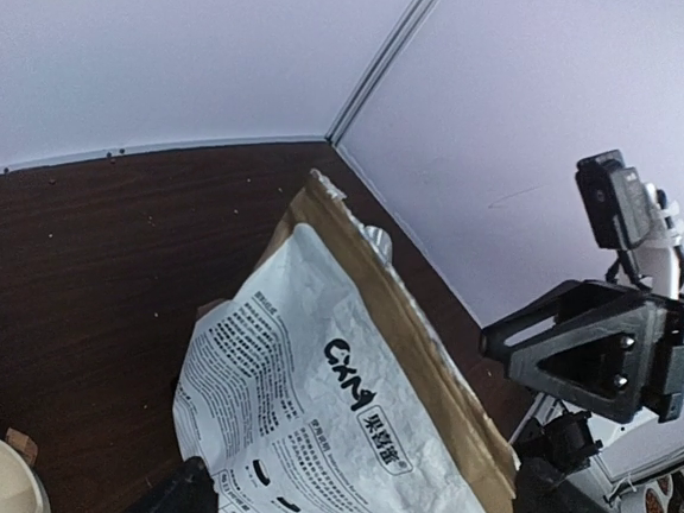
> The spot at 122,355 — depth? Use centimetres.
around 37.8 cm
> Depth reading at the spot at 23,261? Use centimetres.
around 37.4 cm
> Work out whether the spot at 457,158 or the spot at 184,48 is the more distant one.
the spot at 457,158
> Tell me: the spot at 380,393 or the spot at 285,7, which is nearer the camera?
the spot at 380,393
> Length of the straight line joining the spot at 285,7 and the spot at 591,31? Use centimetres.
around 51.4 cm
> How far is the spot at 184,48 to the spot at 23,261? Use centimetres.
around 37.2 cm
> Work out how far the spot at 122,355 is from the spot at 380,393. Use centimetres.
around 31.3 cm
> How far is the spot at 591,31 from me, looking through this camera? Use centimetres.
around 51.7 cm
